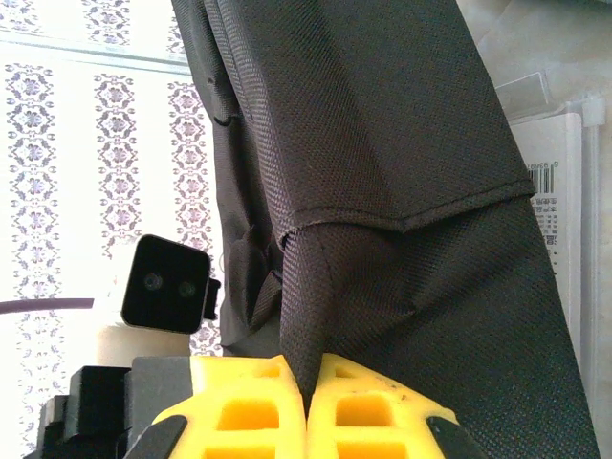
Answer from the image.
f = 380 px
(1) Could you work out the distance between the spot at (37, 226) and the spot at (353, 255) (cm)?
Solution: 73.6 centimeters
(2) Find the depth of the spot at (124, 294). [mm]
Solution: 168 millimeters
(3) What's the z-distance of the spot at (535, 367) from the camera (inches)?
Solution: 4.3 inches
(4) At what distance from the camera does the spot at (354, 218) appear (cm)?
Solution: 9.3 centimeters
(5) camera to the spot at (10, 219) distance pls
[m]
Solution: 0.633 meters
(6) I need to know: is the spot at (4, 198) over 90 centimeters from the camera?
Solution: No
